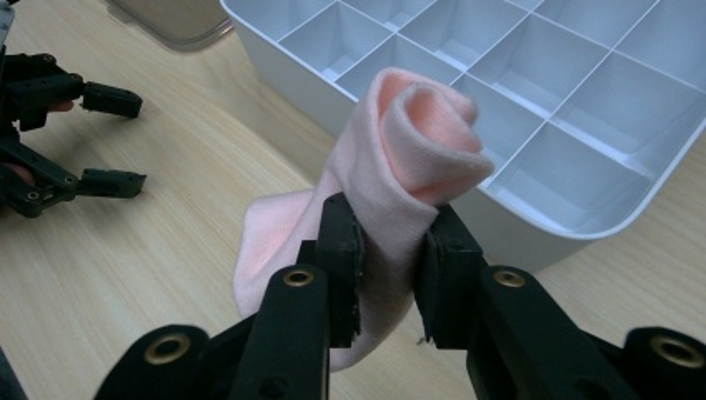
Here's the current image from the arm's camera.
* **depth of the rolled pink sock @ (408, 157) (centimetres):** 7.7
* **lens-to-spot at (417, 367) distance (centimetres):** 21.5
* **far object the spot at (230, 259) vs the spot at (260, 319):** spot at (230, 259)
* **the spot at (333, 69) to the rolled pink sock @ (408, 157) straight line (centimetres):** 27.5
